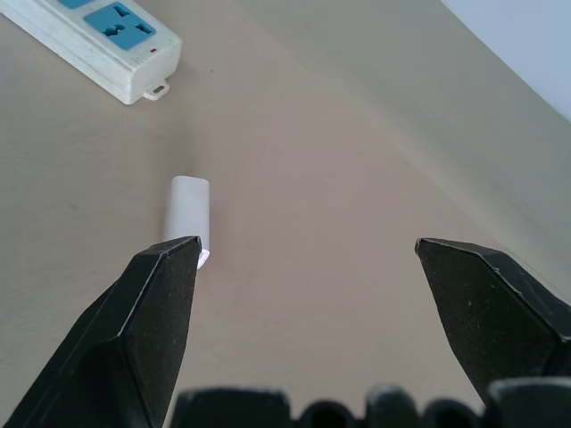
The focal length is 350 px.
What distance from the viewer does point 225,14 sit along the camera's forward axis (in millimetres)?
363

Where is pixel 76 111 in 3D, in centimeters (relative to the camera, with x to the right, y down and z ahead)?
(-14.1, -7.1, 24.1)

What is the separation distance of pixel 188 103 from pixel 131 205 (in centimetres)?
10.5

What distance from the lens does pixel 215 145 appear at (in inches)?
11.12

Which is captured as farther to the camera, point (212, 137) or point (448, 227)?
point (448, 227)

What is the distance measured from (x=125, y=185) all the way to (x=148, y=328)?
0.19 meters

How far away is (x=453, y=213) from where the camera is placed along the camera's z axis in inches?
15.89

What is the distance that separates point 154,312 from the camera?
6.9cm

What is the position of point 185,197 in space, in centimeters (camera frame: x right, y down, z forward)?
(-5.8, -1.0, 21.4)

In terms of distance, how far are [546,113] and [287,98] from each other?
514 millimetres

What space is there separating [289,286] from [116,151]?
0.509ft

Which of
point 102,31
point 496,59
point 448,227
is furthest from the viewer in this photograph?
point 496,59

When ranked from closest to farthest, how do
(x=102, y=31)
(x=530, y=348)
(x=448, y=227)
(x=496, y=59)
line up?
(x=530, y=348)
(x=102, y=31)
(x=448, y=227)
(x=496, y=59)

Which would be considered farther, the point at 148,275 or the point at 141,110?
the point at 141,110

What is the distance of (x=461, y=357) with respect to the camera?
8.0cm

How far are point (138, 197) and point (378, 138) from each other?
27.2 cm

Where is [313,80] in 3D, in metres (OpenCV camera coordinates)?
(0.036, -0.146, 0.387)

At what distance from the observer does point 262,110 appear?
0.33m

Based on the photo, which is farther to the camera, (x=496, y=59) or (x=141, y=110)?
(x=496, y=59)

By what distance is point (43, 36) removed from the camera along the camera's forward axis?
235mm

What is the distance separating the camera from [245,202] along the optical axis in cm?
27.4

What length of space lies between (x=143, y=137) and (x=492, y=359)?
24.9 centimetres

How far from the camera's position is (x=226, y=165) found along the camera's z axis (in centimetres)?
28.0
